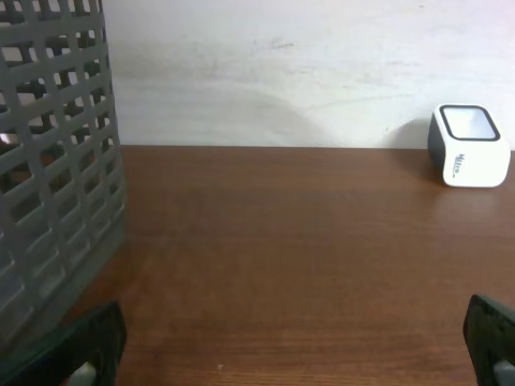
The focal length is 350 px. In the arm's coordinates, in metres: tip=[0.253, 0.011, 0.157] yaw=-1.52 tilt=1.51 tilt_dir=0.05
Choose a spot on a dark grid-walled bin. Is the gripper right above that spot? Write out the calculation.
Dark grid-walled bin: pixel (40, 197)
Spot straight below the gripper: below the image
Error right in the image ≈ -0.177 m
Error up in the image ≈ 0.140 m
Image right, in the arm's axes = (cos(yaw), sin(yaw)) = (cos(-1.52), sin(-1.52)) = (0.051, -0.999)
Image up, in the arm's axes = (-sin(yaw), cos(yaw)) = (0.999, 0.051)
Move = error right · image right + error up · image up = -0.177 · (0.051, -0.999) + 0.140 · (0.999, 0.051) = (0.131, 0.184) m
Target = tip + move = (0.253, 0.011) + (0.131, 0.184) = (0.384, 0.195) m
Length of the move = √(0.131² + 0.184²) = 0.226 m
Lined up (within 0.02 m)? 0.226 ≥ 0.02, so no
